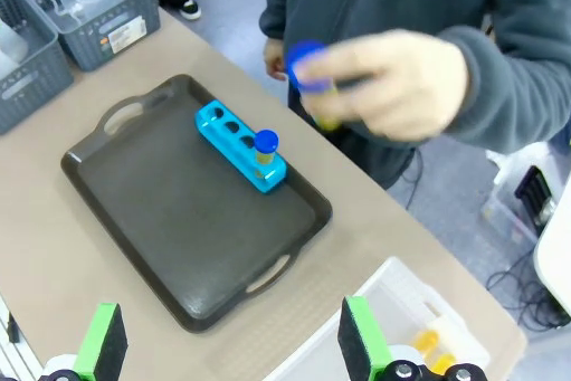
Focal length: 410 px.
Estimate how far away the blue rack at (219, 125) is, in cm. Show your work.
True span ≈ 17.6 cm
Edge pixels: (200, 109), (279, 182)
Apparent span = √((279 - 200)² + (182 - 109)²) = 108 px
Depth = focal length · true span / apparent span = 410 · 17.6 / 108 = 66.8 cm
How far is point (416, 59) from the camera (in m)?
0.252
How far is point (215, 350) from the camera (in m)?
0.548
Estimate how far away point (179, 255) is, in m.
0.607
